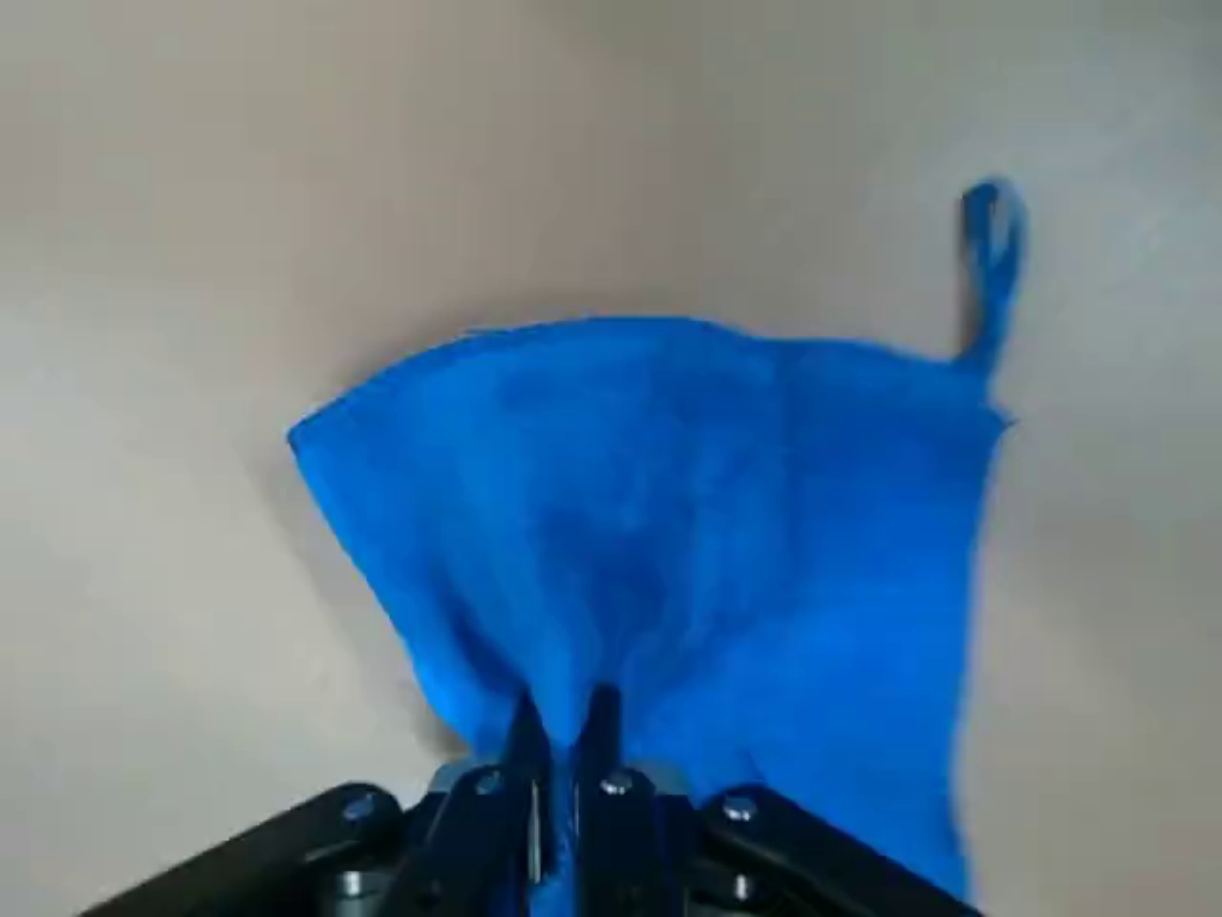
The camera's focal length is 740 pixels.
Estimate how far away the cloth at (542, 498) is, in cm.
16.6
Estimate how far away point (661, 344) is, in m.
0.16
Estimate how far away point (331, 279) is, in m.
0.18
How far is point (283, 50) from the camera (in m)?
0.18
